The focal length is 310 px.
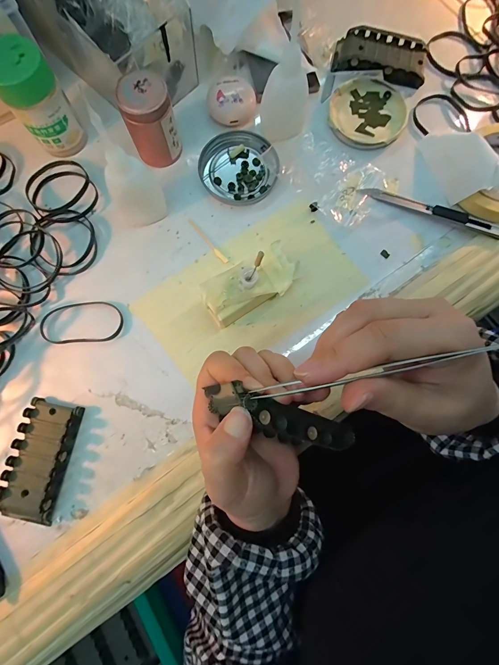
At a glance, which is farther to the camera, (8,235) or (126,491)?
(8,235)

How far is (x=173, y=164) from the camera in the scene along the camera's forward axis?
323 millimetres

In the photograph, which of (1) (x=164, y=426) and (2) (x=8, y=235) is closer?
(1) (x=164, y=426)

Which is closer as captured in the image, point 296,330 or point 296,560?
point 296,560

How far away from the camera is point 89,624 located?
0.247m

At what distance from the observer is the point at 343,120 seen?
0.332 m

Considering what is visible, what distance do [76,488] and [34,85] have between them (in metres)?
0.344

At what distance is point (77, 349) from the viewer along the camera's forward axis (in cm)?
28.5

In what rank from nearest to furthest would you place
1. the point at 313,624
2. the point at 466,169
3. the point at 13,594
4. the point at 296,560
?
the point at 296,560
the point at 13,594
the point at 466,169
the point at 313,624

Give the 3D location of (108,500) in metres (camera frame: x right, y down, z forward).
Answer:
(-0.120, 0.143, 0.264)

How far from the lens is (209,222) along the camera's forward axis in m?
0.308

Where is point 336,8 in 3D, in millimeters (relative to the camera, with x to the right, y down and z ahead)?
(100, -371, 356)

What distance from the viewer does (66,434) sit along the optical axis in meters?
0.261

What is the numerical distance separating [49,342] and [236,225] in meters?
0.207

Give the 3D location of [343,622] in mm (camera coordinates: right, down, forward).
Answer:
(105, 327, 349)

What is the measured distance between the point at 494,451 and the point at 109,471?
0.292 meters

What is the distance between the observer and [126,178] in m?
0.253

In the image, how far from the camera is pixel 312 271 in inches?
11.91

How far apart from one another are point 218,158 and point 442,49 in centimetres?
28.1

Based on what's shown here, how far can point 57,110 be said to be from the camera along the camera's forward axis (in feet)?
0.925

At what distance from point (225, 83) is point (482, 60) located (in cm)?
28.7

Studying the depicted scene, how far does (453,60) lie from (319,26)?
15.2 cm

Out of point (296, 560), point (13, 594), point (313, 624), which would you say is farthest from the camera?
point (313, 624)
